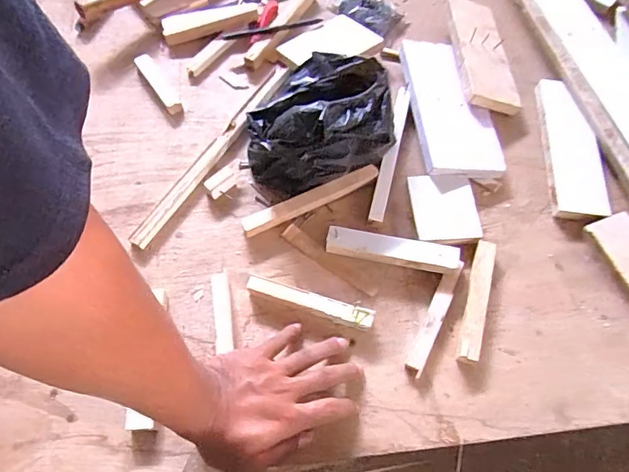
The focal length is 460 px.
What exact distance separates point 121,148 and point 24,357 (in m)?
0.413

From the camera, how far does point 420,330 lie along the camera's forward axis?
500mm

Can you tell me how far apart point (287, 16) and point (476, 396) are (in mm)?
571

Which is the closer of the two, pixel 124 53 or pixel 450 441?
pixel 450 441

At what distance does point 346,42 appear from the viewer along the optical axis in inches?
26.12

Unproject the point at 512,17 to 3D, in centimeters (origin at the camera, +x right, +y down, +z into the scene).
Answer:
(29.5, -32.5, 69.2)

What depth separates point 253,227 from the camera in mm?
544

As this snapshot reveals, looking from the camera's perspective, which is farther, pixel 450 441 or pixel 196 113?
pixel 196 113

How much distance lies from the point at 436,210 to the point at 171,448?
1.269ft

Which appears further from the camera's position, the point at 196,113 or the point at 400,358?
the point at 196,113

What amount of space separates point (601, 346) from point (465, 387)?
0.526 feet

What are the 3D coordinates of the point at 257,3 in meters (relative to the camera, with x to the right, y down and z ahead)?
(-0.087, -0.353, 0.705)

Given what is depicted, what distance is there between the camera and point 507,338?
19.91 inches

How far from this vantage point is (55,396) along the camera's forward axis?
0.473 metres

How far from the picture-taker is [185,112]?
62.8cm

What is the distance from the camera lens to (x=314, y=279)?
53.4 centimetres

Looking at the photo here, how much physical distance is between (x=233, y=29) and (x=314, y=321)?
0.442 metres

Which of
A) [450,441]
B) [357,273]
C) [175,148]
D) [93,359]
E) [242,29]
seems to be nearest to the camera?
[93,359]

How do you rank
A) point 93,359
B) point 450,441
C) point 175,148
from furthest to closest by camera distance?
point 175,148
point 450,441
point 93,359

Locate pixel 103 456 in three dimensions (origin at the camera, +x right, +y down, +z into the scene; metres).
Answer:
(-0.205, 0.215, 0.452)

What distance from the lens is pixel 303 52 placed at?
672 millimetres

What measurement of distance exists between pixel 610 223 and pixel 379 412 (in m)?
0.348

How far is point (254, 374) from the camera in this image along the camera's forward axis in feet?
1.443
